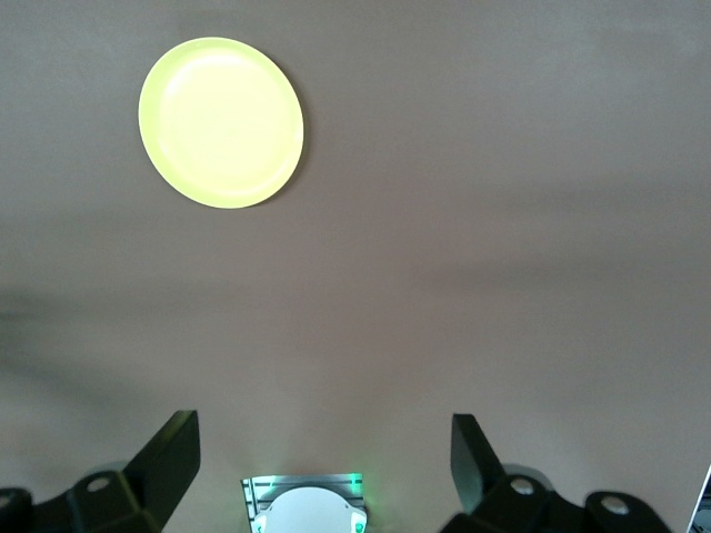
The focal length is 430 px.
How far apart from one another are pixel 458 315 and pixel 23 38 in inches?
23.89

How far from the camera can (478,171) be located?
0.52 metres

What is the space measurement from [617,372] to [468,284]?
0.28 metres

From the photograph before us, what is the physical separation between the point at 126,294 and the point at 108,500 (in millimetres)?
539

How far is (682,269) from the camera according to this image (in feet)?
1.89

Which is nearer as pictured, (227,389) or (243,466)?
(227,389)

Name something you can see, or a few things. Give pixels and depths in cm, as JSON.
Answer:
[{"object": "yellow plate", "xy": [220, 122], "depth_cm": 49.5}]

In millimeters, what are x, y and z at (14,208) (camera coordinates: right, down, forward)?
(-428, -75, 530)

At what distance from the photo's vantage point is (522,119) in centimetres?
50.3

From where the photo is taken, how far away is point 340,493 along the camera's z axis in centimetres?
71.2

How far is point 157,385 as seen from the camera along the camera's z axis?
62.8 centimetres

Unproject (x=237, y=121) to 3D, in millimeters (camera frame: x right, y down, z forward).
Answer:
(-140, -169, 494)

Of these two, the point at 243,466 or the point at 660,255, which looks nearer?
the point at 660,255

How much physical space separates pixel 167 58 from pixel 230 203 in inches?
6.66

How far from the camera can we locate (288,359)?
616 millimetres

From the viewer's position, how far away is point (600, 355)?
24.52 inches

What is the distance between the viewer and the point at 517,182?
20.86 inches

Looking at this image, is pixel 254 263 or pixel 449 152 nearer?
pixel 449 152
